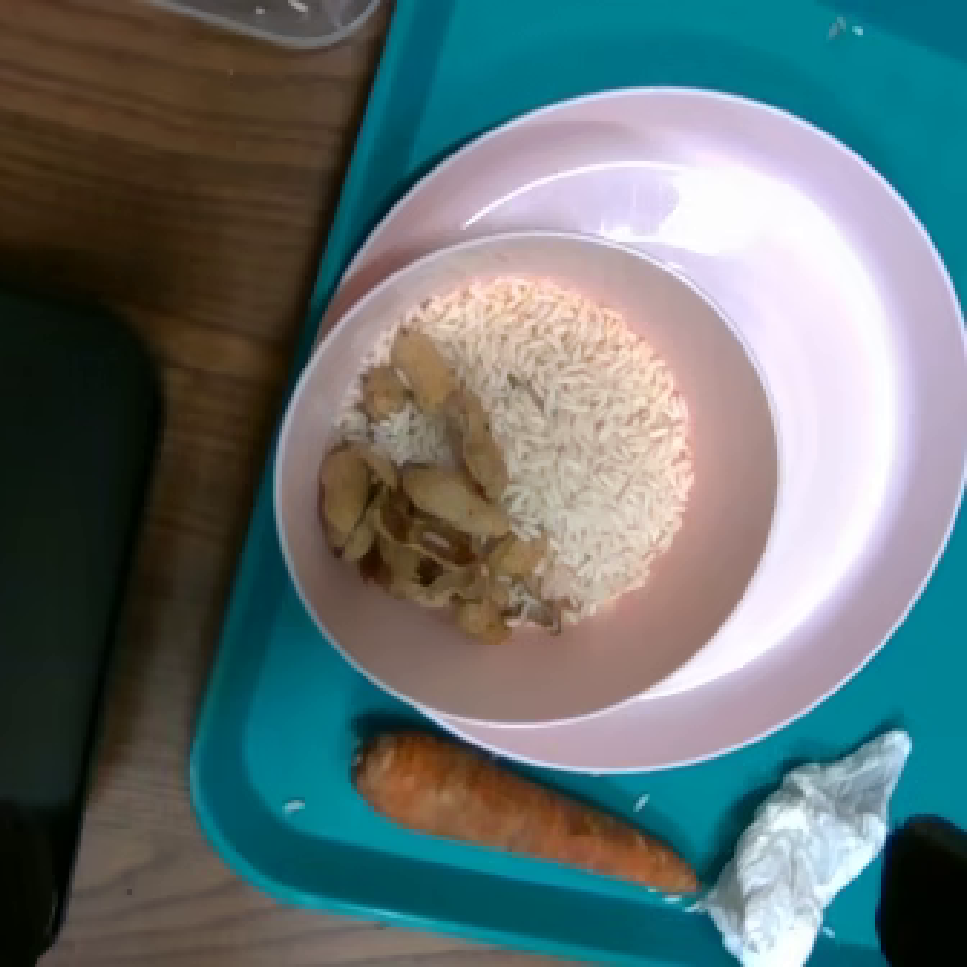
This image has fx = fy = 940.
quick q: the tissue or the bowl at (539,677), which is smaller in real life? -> tissue
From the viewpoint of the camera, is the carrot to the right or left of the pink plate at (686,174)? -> left
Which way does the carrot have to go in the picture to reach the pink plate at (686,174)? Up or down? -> up
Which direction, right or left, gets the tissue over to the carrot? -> left
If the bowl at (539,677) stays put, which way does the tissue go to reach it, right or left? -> left
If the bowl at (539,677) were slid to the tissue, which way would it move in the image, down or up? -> down
